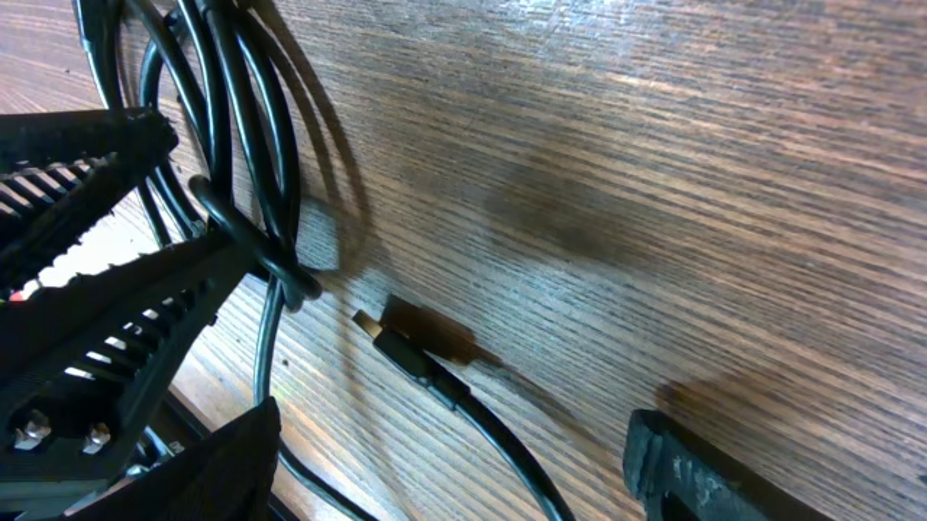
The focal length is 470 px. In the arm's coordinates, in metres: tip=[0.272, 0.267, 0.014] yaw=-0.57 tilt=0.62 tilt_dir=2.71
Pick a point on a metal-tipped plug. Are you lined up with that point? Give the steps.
Metal-tipped plug: at (413, 348)
Where the gripper would land, going straight down: (523, 359)
Error right in the image ~ -0.033 m
Error up in the image ~ -0.010 m (measured in the arm's xy plane; from this camera angle, the point appears above the landing spot)
Image right, in the arm's axes = (cos(yaw), sin(yaw)) = (cos(-0.57), sin(-0.57)) = (0.842, -0.540)
Image up, in the arm's axes = (-sin(yaw), cos(yaw)) = (0.540, 0.842)
Move = error right * image right + error up * image up = -0.033 * (0.842, -0.540) + (-0.010) * (0.540, 0.842) = (-0.033, 0.009) m
New position = tip + move = (0.272, 0.267) + (-0.033, 0.009) = (0.239, 0.276) m
Length of the move = sqrt((-0.033)**2 + 0.009**2) = 0.034 m
Lined up (within 0.02 m)? 0.034 >= 0.02, so no
